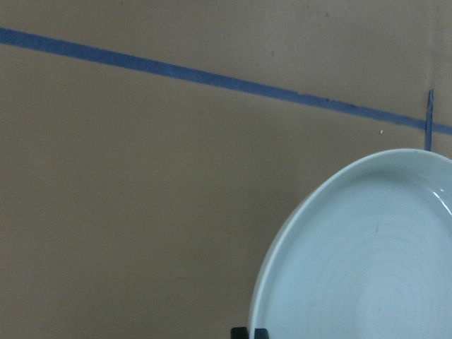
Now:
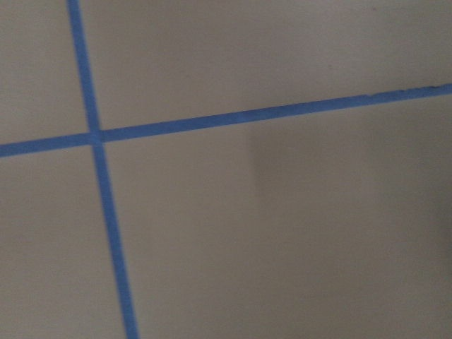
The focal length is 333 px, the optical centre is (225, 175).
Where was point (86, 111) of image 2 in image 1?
out of view
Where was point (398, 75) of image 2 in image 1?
[328, 83]
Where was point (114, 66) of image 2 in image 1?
out of view
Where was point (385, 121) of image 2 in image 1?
[305, 123]
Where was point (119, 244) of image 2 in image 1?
out of view
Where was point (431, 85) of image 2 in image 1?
[352, 104]
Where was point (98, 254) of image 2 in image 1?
out of view
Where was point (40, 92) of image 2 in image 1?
out of view
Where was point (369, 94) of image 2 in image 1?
[298, 92]
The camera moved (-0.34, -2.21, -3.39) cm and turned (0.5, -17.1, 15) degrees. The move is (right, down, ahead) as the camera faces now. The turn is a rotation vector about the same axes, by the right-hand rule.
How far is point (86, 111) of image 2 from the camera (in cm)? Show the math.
Same point in image 1: out of view, so can't triangulate
Depth ~ 27.8 cm
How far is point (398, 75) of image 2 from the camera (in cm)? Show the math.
Same point in image 1: (328, 83)
Lens distortion: small
Without the rotation = (328, 83) rotated by (-0.5, 17.1, -15) degrees = (417, 33)
Shift in y = 33 - 75 = -42 px
Pixels from centre = 33 - 175 = -142 px
Depth = (focal length * move down - pixels from centre * move ahead) / shift = (333 * (-2.21) - (-142) * (-3.39)) / (-42) = (-735.93 - 481.38) / (-42) = -1217.31 / (-42) = 29.0 cm
